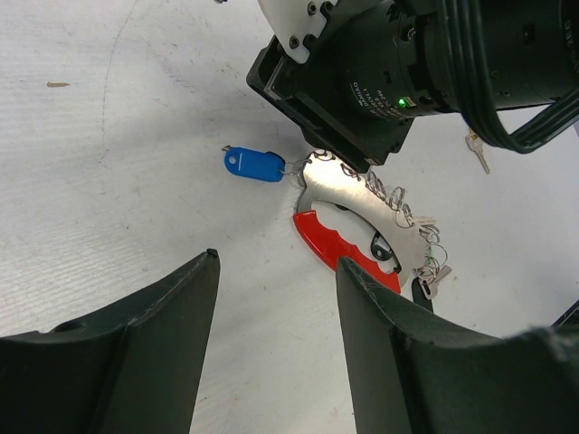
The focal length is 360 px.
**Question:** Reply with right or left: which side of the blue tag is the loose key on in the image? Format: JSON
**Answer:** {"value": "right"}

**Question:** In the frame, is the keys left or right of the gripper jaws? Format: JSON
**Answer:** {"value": "right"}

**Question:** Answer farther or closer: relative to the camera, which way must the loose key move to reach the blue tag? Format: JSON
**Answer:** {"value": "closer"}

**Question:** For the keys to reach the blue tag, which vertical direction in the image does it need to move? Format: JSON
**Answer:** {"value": "up"}

